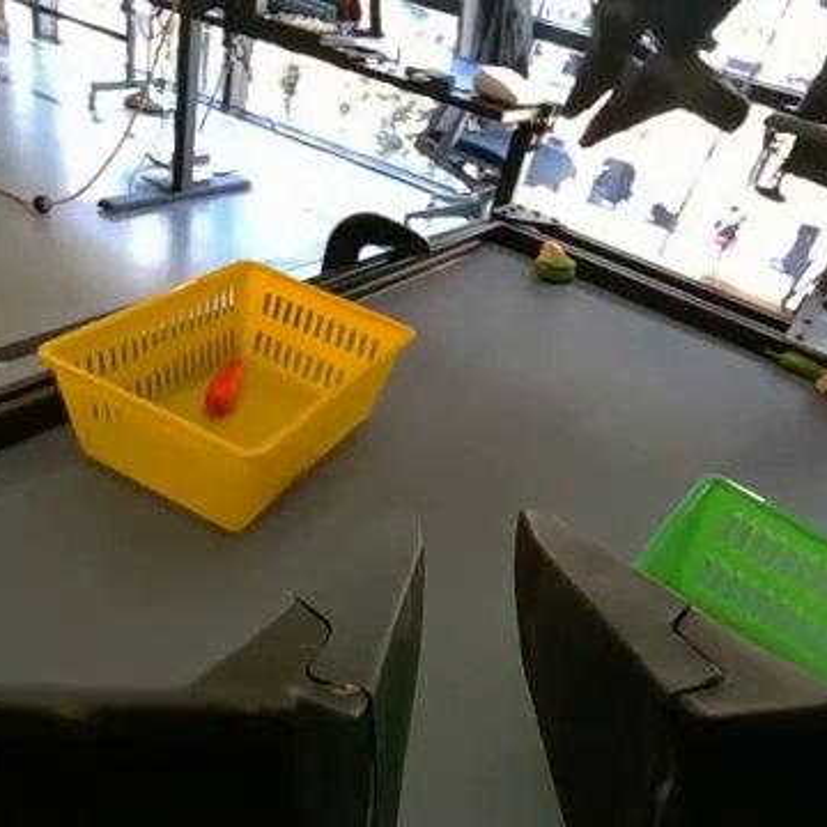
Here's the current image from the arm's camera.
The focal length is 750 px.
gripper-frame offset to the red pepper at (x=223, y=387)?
Left: 10.4 centimeters, down: 6.3 centimeters, forward: 28.3 centimeters

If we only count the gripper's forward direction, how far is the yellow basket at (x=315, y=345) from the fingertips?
Roughly 31.7 centimeters

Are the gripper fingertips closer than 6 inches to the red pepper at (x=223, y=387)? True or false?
False

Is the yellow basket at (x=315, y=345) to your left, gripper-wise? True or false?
True

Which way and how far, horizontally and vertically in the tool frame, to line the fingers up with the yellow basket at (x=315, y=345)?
Left: 5.8 centimeters, down: 4.9 centimeters

